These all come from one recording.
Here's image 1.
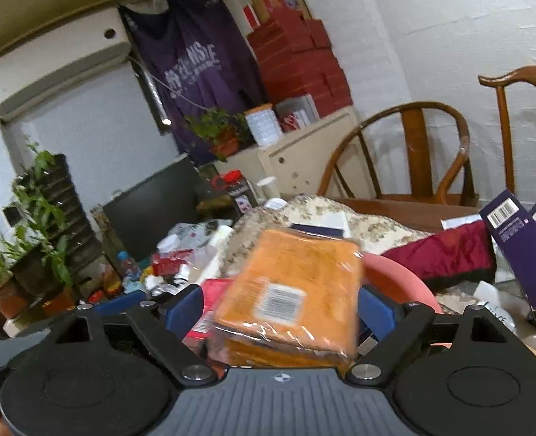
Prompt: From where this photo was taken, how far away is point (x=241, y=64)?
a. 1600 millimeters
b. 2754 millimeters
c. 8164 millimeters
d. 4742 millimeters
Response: a

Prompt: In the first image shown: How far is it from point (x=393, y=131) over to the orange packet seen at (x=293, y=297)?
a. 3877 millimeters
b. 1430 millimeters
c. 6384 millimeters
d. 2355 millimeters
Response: b

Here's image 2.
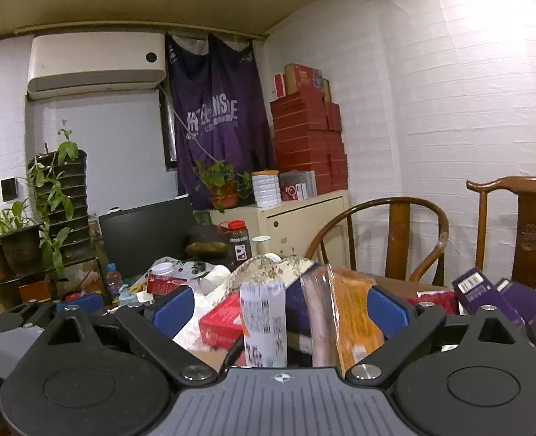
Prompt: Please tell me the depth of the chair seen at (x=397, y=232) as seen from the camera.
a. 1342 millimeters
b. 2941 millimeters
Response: a

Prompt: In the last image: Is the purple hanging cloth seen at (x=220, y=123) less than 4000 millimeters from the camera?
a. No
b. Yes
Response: b

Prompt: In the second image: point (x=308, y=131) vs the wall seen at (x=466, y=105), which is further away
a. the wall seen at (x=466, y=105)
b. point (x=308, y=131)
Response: b

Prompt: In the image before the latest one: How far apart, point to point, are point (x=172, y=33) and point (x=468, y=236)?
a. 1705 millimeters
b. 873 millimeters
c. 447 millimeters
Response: a

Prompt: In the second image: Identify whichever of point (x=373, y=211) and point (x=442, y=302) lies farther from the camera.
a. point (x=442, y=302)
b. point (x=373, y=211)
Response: b

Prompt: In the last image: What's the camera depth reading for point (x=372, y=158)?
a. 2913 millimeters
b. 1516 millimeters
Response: b

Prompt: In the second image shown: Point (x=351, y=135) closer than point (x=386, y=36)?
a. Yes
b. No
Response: b

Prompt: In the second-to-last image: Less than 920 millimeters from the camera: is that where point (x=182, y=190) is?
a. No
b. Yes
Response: a

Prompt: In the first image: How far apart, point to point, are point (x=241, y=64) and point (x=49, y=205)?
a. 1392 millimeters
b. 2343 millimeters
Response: a

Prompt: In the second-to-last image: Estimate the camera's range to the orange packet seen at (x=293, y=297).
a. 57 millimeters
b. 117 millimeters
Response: b

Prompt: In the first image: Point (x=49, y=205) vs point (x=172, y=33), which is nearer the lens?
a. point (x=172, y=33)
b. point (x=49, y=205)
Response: b

